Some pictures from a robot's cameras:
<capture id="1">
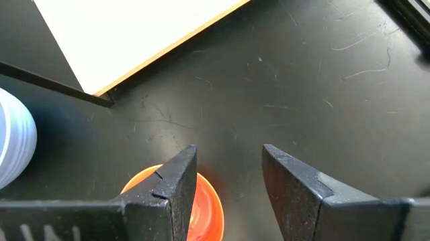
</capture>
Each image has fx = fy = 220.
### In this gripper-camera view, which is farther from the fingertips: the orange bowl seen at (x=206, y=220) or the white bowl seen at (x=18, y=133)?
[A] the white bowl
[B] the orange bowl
A

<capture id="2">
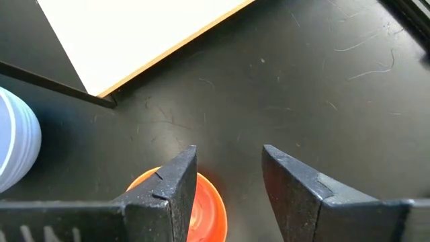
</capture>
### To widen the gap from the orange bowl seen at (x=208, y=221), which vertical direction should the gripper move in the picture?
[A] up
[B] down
A

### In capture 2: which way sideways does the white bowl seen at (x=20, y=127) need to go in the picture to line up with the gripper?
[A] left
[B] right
B

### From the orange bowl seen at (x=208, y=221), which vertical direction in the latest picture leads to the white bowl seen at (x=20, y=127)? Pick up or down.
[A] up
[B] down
A

